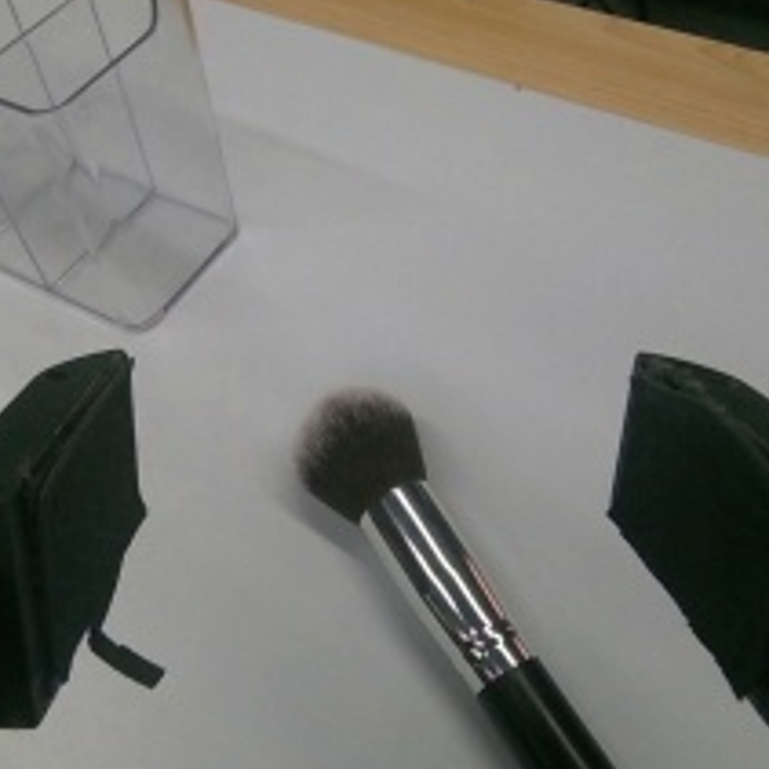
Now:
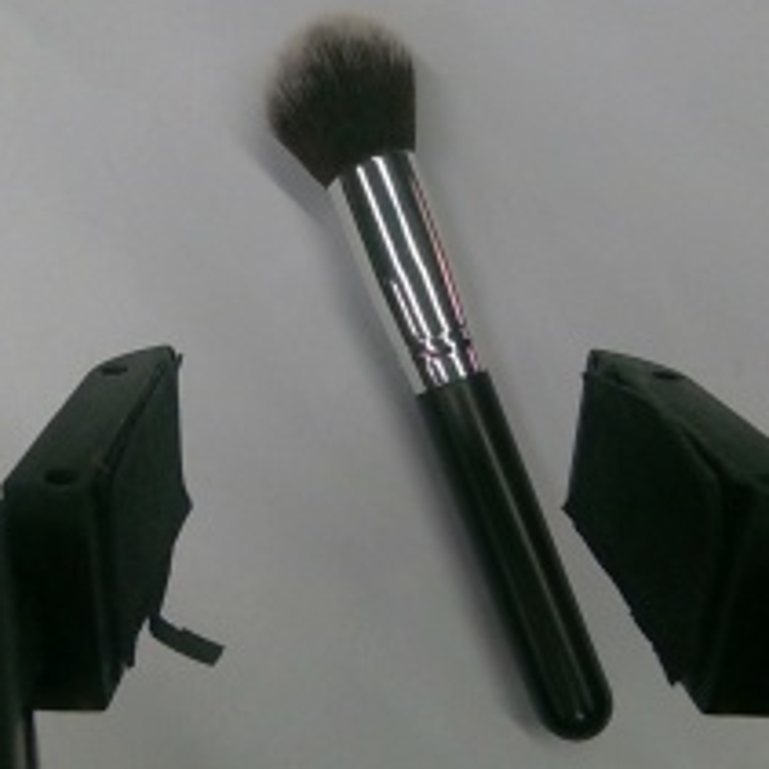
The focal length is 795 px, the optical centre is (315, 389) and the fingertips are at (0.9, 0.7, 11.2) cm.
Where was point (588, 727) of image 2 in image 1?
out of view
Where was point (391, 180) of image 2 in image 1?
[411, 505]
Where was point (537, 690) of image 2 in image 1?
out of view
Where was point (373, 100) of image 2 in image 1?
[384, 444]
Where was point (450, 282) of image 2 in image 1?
[484, 584]
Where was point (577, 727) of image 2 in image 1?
out of view
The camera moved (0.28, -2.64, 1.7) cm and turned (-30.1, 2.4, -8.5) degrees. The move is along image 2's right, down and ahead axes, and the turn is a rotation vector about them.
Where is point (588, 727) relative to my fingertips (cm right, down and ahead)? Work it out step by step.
In image 1: out of view, so can't triangulate
Estimated depth ≈ 16.0 cm
Right of the camera = (x - centre x) · depth / focal length = (588 - 315) · 16.0 / 795 = 5.5 cm
Down from the camera = (y - centre y) · depth / focal length = (727 - 389) · 16.0 / 795 = 6.8 cm
From the fingertips = (right, down, depth) - fingertips = (5.5, 6.8, 16.0) - (0.9, 0.7, 11.2) = (4.6, 6.1, 4.8) cm
Between the fingers? no
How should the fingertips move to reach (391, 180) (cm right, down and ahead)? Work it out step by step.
In image 1: (411, 505)
Lens distortion: small
With the camera's turn undone = (411, 505) rotated by (30.1, -2.4, 8.5) degrees = (395, 85)
Parallax in y = 85 - 180 = -95 px
Pixels from centre = 85 - 389 = -304 px
Depth = (focal length · move down - pixels from centre · move ahead) / parallax = (795 · (-2.64) - (-304) · 1.7) / (-95) = (-2098.8 - (-516.8)) / (-95) = -1582 / (-95) = 16.7 cm
Right of the camera = (x - centre x) · depth / focal length = (391 - 315) · 16.7 / 795 = 1.6 cm
Down from the camera = (y - centre y) · depth / focal length = (180 - 389) · 16.7 / 795 = -4.4 cm
From the fingertips = (right, down, depth) - fingertips = (1.6, -4.4, 16.7) - (0.9, 0.7, 11.2) = (0.7, -5.1, 5.5) cm
Between the fingers? no
